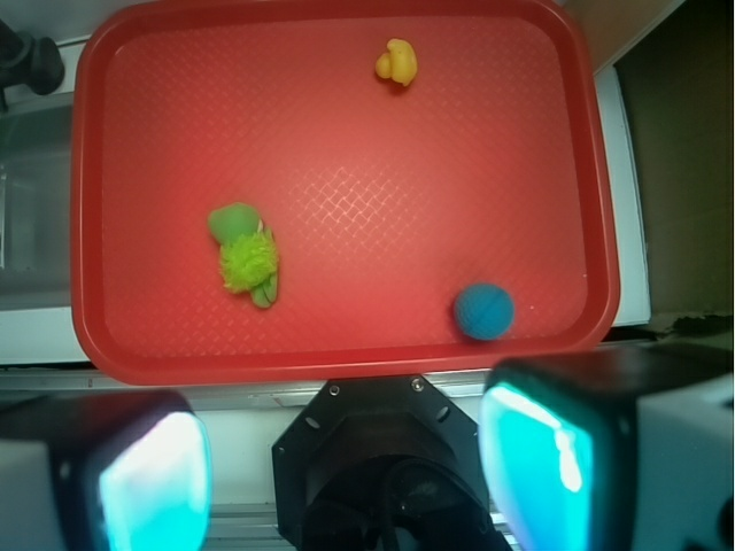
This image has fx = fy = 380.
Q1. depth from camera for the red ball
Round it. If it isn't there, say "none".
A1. none

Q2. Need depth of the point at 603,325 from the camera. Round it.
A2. That's 28cm.

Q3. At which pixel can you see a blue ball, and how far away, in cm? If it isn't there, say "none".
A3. 485,311, 27cm

